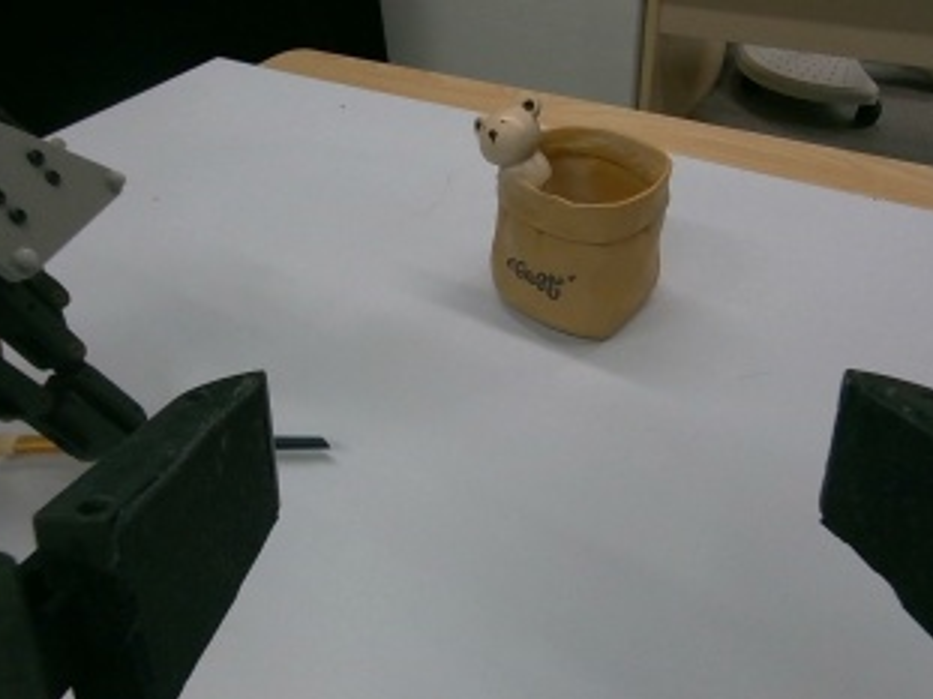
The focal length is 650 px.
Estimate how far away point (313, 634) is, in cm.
22.4
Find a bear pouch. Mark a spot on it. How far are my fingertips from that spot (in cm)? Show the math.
Where the fingertips would meet: at (542, 397), depth: about 11.2 cm
Bear pouch: at (580, 241), depth: about 28.0 cm
Forward = object depth - fingertip depth = 28.0 - 11.2 = 16.8 cm
Right of the fingertips: about 3.0 cm
Down from the fingertips: about -5.7 cm
Total distance = sqrt(forward^2 + right^2 + down^2) = sqrt(16.8^2 + 3.0^2 + (-5.7)^2) = 18.0 cm
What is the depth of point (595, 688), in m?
0.205
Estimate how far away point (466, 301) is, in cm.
34.8
